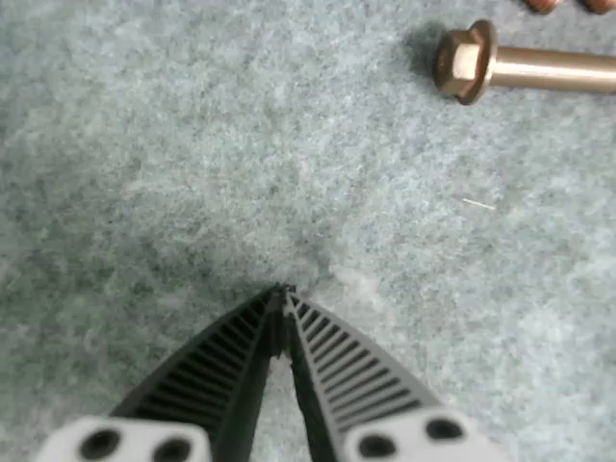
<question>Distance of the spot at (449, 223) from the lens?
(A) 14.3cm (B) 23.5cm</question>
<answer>(A)</answer>
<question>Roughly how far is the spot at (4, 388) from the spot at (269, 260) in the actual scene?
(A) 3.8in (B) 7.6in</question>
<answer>(A)</answer>
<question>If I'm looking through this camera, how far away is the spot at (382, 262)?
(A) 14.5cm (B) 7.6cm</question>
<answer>(A)</answer>
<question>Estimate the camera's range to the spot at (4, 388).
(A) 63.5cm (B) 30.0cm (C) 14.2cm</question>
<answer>(C)</answer>
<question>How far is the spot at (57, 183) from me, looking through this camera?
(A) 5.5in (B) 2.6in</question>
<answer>(A)</answer>
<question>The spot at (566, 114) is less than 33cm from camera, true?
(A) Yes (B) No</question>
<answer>(A)</answer>
